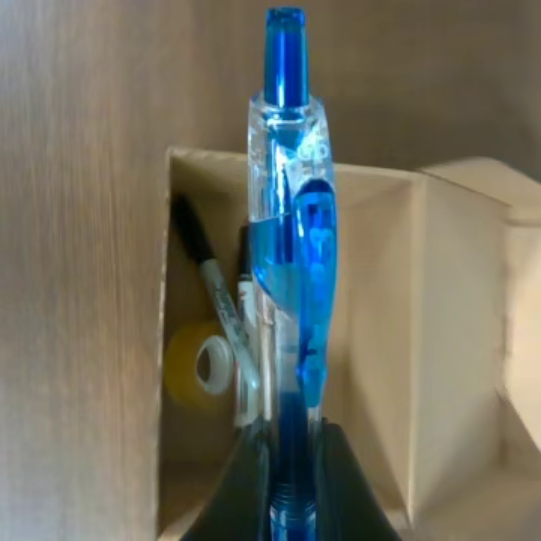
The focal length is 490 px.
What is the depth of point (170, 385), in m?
0.29
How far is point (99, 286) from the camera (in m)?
0.32
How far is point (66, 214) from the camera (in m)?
0.32
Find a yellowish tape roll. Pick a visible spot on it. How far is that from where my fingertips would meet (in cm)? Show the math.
Where the fingertips would meet: at (295, 448), depth ~ 9.5 cm
Yellowish tape roll: at (199, 358), depth ~ 30.9 cm
Ahead = object depth - fingertip depth = 30.9 - 9.5 = 21.4 cm
Right of the fingertips ~ -6.1 cm
Down from the fingertips ~ 2.2 cm
Straight-line distance = sqrt(ahead**2 + right**2 + down**2) = sqrt(21.4**2 + (-6.1)**2 + 2.2**2) = 22.4 cm
